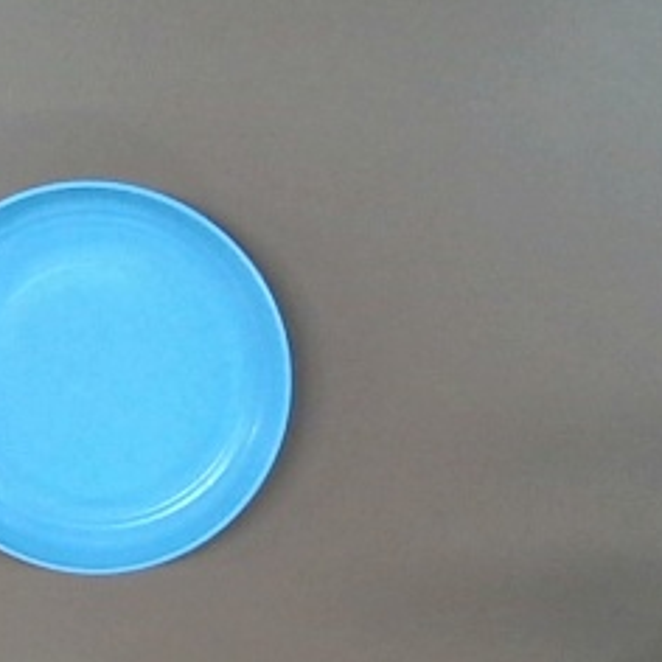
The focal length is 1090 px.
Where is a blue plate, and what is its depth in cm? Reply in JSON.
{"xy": [91, 343], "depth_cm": 55.9}
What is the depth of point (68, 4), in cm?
52.7
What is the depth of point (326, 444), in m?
0.575
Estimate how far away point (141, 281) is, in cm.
55.1
